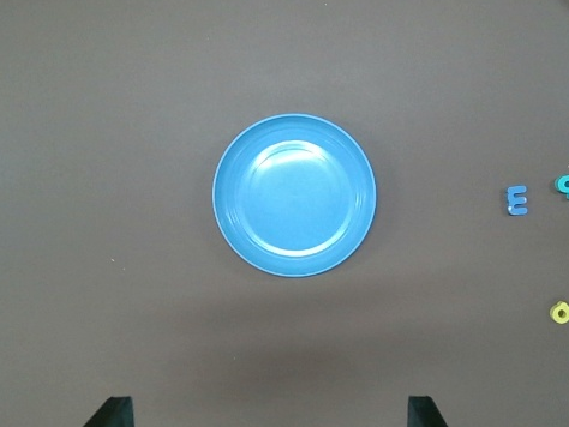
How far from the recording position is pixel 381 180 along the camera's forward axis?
58.4 cm

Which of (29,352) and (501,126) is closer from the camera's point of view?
(501,126)

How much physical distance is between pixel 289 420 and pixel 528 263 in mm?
373

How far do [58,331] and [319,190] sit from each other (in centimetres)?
38.7

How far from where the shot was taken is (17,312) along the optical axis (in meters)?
0.61

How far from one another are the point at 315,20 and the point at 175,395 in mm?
510

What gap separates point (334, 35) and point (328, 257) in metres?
0.27

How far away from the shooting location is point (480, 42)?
56.9 cm

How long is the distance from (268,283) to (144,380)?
0.21m

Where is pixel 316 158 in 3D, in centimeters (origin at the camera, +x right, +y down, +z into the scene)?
(4.0, -6.7, 57.7)

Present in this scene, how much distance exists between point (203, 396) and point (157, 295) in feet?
0.48

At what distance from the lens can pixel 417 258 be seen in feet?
1.93

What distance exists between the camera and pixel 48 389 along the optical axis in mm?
615

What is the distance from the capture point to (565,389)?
0.59 meters

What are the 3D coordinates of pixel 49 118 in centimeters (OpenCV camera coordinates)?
(-29.3, -11.9, 59.4)

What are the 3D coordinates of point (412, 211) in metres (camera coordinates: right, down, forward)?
(0.162, -0.002, 0.584)

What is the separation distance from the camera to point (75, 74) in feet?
1.93

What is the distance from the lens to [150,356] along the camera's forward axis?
607 millimetres

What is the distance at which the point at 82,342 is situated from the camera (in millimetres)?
609
